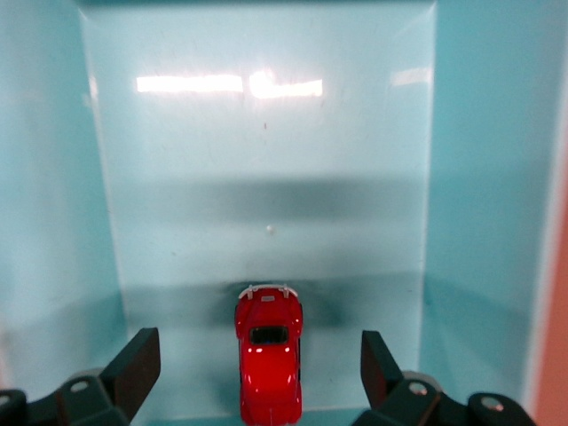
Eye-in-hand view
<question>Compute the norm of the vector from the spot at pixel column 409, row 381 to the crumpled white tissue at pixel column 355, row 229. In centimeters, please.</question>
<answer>no crumpled white tissue in this image</answer>
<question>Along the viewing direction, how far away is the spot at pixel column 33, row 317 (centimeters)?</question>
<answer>16.5 centimetres</answer>
